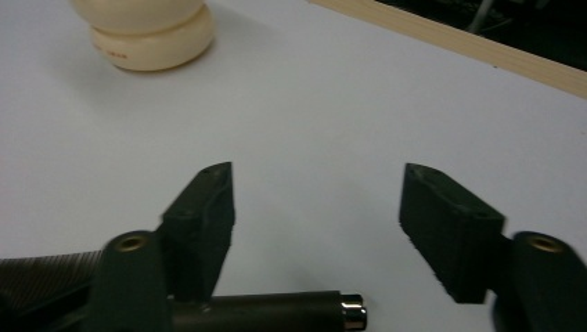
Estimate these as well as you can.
Seen from the camera, the handle at 277,318 lies at a depth of 11.6 cm.
Between the spot at pixel 51,105 and the handle at 277,318, the distance is 23.5 cm.
In this image, the depth of the cup at 148,35 is roughly 22.5 cm.
A straight line from the cup at 148,35 to the spot at pixel 446,201 would be 23.6 cm long.
The actual distance between the spot at pixel 241,26 and the spot at pixel 440,134 is close to 21.5 cm.
The Euclidean distance from the spot at pixel 187,179 to the spot at pixel 15,68 measures 21.0 cm.
